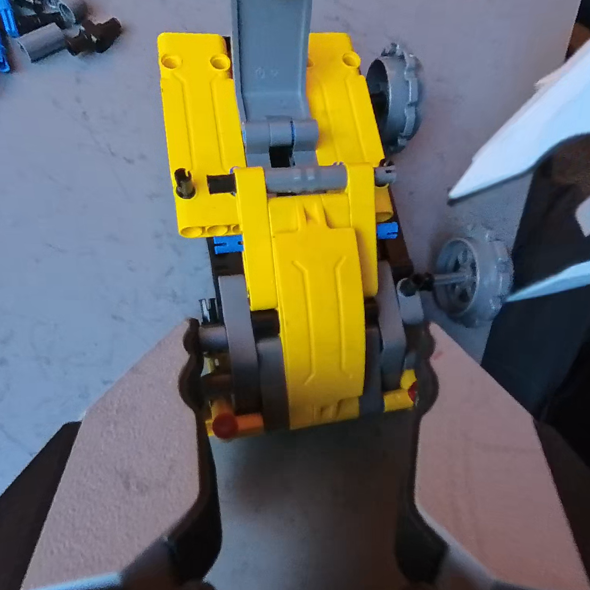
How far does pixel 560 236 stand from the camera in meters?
0.223

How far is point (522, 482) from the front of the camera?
0.071 meters

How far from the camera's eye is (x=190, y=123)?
0.491 ft

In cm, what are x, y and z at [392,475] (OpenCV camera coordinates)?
(3.8, 7.0, 15.3)

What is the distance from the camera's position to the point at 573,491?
6.8cm

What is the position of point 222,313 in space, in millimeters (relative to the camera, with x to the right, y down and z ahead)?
(-23, 8, 140)

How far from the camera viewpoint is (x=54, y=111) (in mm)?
178

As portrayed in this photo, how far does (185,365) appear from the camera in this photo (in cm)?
10.6

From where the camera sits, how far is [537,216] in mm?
242

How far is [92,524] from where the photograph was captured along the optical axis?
6.5 cm

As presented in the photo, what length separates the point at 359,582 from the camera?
0.136 meters

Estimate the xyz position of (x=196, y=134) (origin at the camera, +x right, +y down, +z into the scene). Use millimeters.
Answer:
(-31, -48, 148)

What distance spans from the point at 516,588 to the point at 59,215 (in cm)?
17.3
